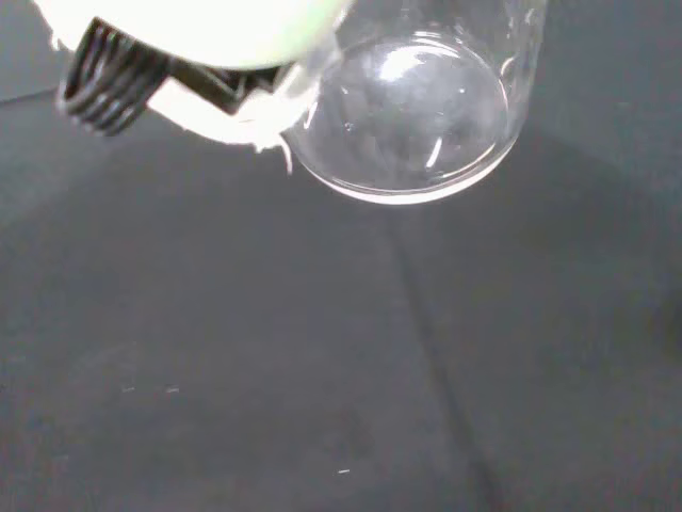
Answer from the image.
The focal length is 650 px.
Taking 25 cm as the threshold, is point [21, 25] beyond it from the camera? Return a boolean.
true
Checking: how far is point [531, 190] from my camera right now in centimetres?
33.5 cm
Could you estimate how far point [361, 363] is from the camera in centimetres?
29.3 cm
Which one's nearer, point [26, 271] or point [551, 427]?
point [551, 427]
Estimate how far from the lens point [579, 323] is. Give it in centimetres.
29.0 cm
